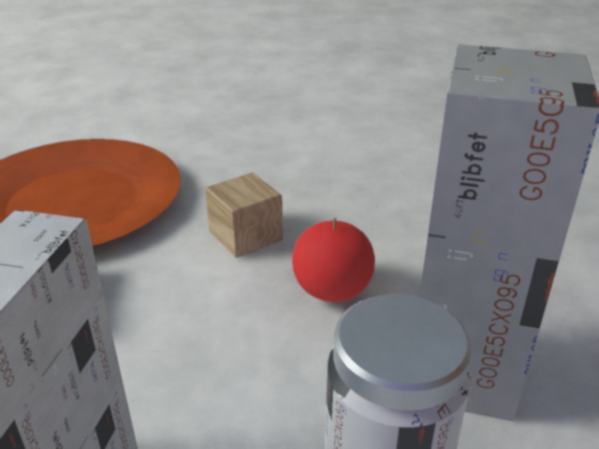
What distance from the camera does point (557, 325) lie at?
48.7 cm

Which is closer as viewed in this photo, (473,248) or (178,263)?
(473,248)

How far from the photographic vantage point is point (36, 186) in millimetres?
651

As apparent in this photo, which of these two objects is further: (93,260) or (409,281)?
(409,281)

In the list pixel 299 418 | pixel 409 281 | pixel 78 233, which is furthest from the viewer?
pixel 409 281

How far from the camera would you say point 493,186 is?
32.5 centimetres

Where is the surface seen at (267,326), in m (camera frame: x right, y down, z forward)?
(-0.025, 0.078, 0.486)

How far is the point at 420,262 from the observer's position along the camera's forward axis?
1.814 ft

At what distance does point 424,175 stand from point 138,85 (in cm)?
43.4

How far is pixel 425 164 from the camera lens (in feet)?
2.29

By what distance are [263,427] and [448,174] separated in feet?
0.66

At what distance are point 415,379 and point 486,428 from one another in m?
0.19

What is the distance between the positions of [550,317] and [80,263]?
36.1cm

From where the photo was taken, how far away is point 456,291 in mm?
367

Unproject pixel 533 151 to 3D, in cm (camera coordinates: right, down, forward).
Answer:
(11.3, -3.6, 31.0)

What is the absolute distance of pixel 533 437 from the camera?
403 mm

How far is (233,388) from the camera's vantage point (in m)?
0.44

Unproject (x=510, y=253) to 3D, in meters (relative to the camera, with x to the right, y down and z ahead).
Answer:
(0.114, 0.015, 0.344)

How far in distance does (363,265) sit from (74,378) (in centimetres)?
23.9

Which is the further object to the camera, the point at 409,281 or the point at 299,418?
the point at 409,281

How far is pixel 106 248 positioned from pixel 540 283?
0.38 m

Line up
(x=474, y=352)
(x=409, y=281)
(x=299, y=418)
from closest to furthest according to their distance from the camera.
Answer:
(x=474, y=352) < (x=299, y=418) < (x=409, y=281)

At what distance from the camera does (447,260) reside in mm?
357
